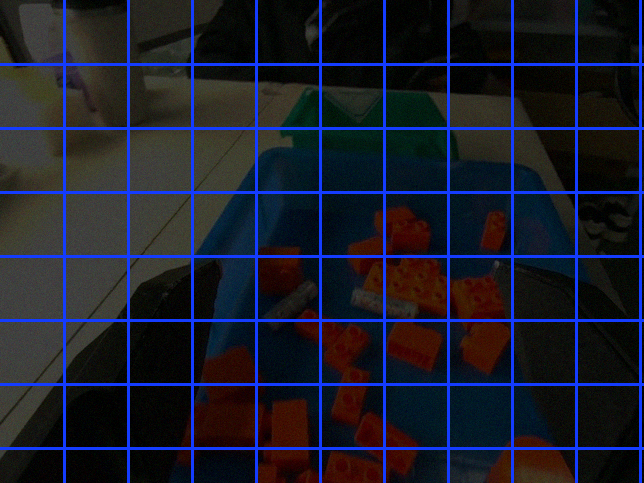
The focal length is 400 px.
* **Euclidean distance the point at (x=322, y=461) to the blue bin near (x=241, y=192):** 187 mm
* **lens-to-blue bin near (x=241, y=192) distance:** 295 mm
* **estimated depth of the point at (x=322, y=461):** 198 mm
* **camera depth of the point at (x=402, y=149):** 346 mm
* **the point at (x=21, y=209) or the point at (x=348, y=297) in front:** the point at (x=348, y=297)
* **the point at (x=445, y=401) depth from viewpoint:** 223 mm
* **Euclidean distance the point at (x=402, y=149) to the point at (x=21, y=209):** 371 mm
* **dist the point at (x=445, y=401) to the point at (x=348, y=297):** 95 mm
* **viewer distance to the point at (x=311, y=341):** 255 mm
